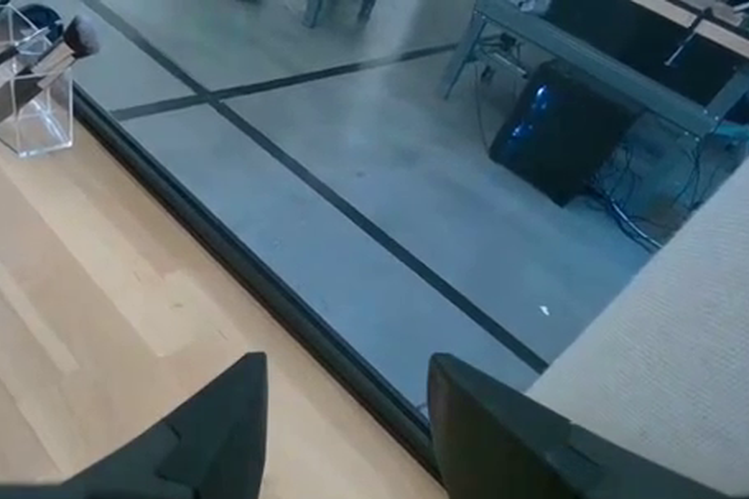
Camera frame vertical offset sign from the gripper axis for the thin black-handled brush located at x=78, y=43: up
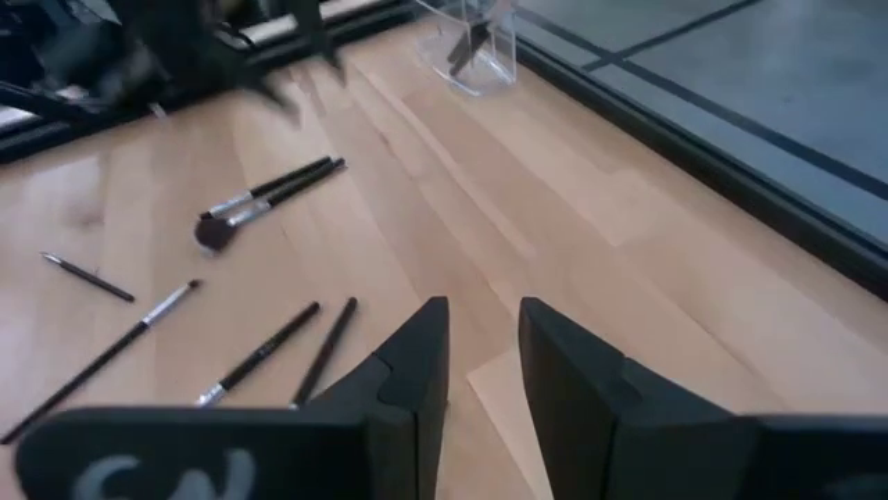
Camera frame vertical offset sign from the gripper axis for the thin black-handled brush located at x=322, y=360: down
